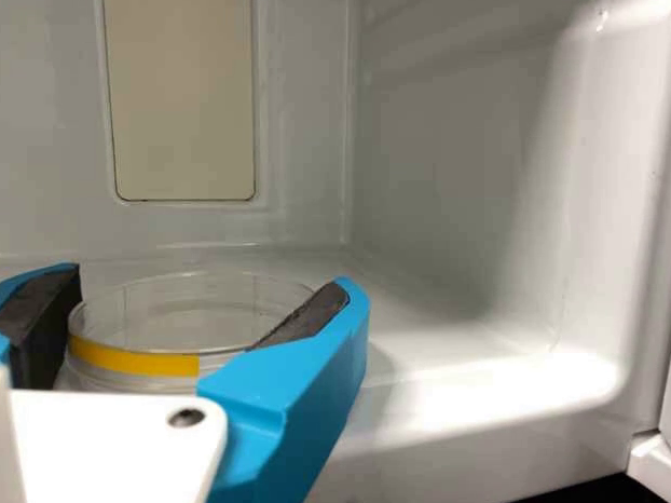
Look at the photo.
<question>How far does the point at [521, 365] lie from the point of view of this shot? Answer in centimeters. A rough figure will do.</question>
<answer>Approx. 17 cm</answer>
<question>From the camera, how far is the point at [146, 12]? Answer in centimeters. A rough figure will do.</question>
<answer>Approx. 30 cm</answer>
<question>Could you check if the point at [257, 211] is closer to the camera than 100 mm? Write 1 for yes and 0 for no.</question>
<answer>0</answer>
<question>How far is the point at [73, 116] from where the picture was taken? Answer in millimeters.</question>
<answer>Approx. 317 mm</answer>
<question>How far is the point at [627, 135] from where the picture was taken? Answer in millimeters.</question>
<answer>Approx. 153 mm</answer>
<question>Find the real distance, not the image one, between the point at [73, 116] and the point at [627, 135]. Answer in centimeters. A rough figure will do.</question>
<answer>Approx. 31 cm</answer>
